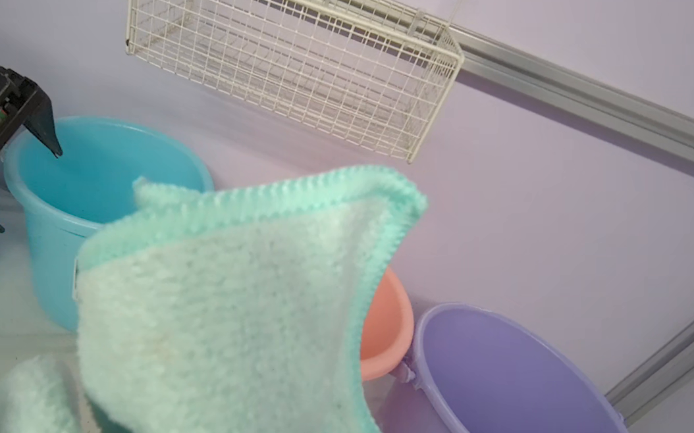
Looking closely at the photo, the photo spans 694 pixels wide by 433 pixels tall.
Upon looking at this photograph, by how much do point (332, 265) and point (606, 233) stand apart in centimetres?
60.3

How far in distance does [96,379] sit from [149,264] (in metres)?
0.020

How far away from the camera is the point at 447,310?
1.643 feet

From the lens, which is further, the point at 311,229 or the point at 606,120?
the point at 606,120

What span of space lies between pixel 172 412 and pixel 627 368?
76.6 cm

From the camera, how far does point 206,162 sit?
0.590 m

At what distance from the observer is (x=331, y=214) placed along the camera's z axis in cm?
8.2

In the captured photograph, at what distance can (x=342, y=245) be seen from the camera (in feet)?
0.272

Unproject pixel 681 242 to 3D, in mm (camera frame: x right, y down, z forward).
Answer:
(363, 34, 606)

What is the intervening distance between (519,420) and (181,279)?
1.891 ft

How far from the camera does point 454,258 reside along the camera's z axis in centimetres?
63.6

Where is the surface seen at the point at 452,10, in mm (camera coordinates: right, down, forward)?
(95, -188, 501)

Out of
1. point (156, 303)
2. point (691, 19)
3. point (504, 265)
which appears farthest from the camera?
point (504, 265)

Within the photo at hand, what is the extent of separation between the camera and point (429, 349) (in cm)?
50.5

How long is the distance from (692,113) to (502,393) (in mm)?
322

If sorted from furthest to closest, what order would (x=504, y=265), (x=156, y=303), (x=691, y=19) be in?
(x=504, y=265)
(x=691, y=19)
(x=156, y=303)

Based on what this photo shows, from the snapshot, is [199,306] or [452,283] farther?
[452,283]

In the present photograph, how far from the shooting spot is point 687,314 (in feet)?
2.127

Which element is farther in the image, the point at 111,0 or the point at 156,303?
the point at 111,0

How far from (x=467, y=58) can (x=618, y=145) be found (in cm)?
19.1

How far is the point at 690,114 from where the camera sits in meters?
0.541

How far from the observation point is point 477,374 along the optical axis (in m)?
0.553

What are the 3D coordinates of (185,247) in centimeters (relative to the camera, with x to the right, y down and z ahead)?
(-2.5, 0.4, 6.4)
